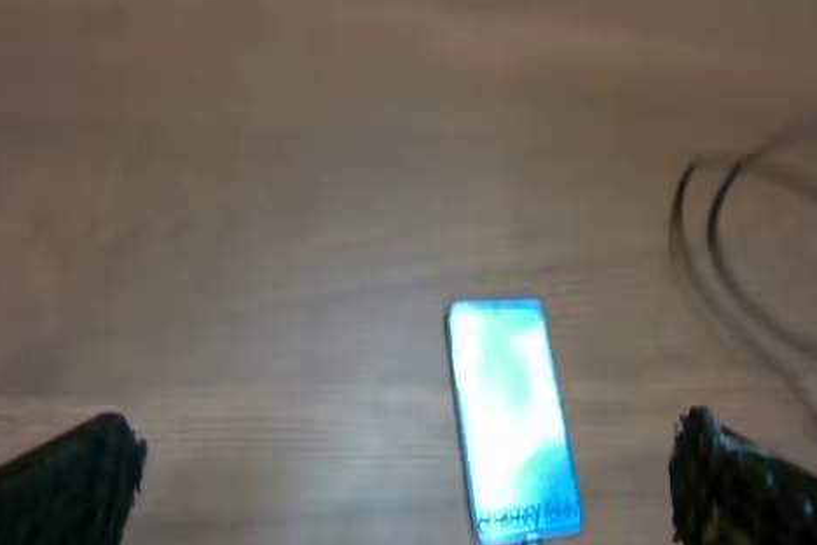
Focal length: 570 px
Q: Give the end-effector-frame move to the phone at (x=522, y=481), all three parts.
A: 7.2 cm to the right / 23.2 cm down / 19.6 cm forward.
